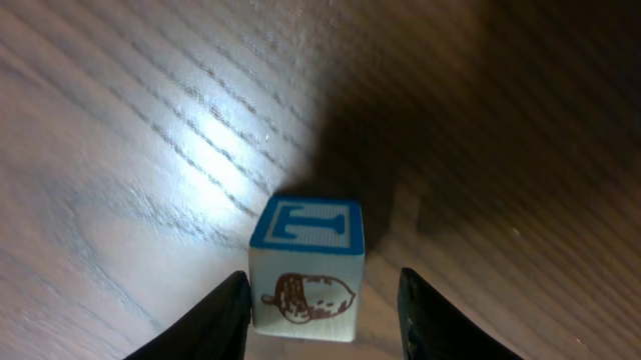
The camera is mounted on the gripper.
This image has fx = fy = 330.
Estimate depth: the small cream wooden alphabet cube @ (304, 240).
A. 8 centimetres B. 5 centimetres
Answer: A. 8 centimetres
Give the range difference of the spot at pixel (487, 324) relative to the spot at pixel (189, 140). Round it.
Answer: 2 centimetres
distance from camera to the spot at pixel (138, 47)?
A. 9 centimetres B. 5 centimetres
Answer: A. 9 centimetres
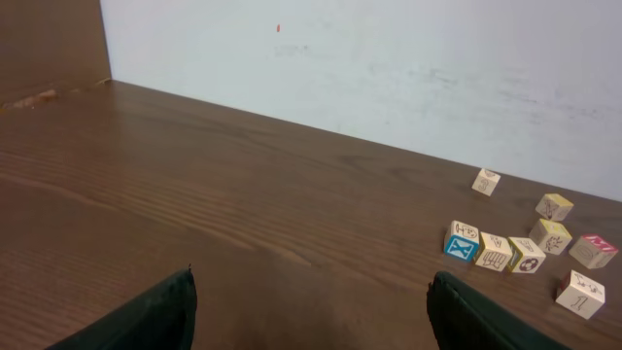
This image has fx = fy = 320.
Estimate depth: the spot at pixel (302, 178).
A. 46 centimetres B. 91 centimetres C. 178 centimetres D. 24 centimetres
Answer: A. 46 centimetres
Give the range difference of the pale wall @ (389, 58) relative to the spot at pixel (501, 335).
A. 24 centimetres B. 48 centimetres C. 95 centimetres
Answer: B. 48 centimetres
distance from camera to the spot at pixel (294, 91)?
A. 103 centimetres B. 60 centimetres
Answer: B. 60 centimetres
